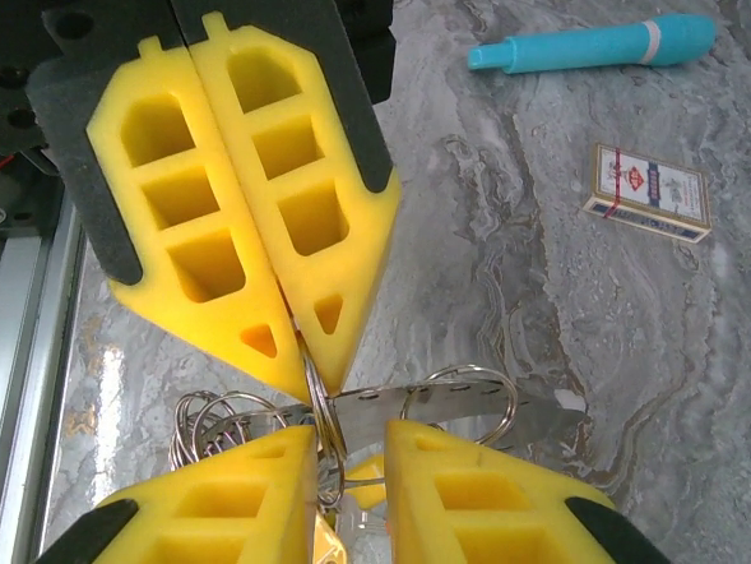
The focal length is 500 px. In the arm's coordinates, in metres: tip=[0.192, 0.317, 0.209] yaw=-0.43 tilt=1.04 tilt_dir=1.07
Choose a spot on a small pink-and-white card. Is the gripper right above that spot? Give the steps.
Small pink-and-white card: pixel (647, 190)
Where the gripper would land: (310, 539)
Error right in the picture ≈ 0.245 m
Error up in the picture ≈ 0.224 m
Picture right, in the arm's axes = (cos(yaw), sin(yaw)) = (cos(-0.43), sin(-0.43)) = (0.909, -0.417)
Picture up, in the arm's axes = (-sin(yaw), cos(yaw)) = (0.417, 0.909)
Move = error right × picture right + error up × picture up = 0.245 × (0.909, -0.417) + 0.224 × (0.417, 0.909) = (0.316, 0.101) m
New position = tip + move = (0.192, 0.317) + (0.316, 0.101) = (0.508, 0.418) m
Distance to move = √(0.316² + 0.101²) = 0.332 m
Lined up (within 0.02 m)? 0.332 ≥ 0.02, so no
